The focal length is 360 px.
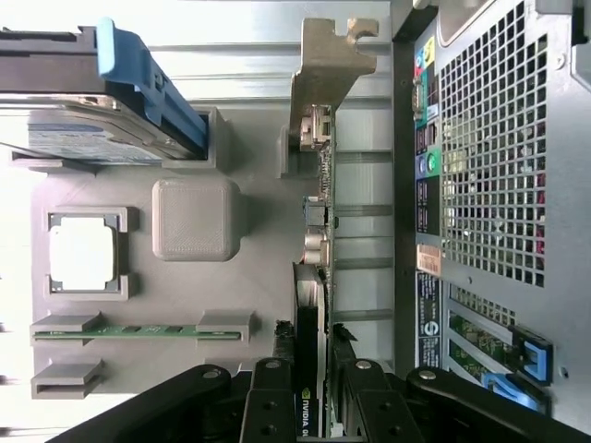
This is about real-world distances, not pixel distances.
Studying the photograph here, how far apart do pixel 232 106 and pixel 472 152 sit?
168mm

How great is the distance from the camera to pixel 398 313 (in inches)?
10.31

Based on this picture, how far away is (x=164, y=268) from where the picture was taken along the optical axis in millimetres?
264

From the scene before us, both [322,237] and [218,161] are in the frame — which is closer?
[322,237]

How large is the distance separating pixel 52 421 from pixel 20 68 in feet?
0.91

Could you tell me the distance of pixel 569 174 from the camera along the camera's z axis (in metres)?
0.12

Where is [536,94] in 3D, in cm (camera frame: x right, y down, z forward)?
(9.0, -4.9, 13.4)

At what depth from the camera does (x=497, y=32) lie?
0.16 meters

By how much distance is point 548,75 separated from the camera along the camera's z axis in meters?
0.13

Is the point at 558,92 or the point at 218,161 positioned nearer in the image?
the point at 558,92

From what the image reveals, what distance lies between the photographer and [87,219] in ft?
0.81

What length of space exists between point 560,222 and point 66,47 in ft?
0.56

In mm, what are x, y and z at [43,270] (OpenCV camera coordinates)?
(-180, 32, 258)

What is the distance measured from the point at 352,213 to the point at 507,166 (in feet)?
0.43

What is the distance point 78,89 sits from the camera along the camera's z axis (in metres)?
0.11

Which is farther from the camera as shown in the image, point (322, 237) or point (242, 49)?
point (242, 49)

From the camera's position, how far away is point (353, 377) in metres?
0.10

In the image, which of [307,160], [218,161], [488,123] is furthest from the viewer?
[307,160]

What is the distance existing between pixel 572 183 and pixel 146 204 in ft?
0.80

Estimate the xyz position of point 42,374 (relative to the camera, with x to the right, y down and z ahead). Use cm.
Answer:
(-17.2, 10.2, 24.6)

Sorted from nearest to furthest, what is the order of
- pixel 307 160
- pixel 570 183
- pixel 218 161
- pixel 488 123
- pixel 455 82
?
1. pixel 570 183
2. pixel 488 123
3. pixel 455 82
4. pixel 218 161
5. pixel 307 160

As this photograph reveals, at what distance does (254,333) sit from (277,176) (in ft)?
0.38

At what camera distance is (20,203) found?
0.27 meters
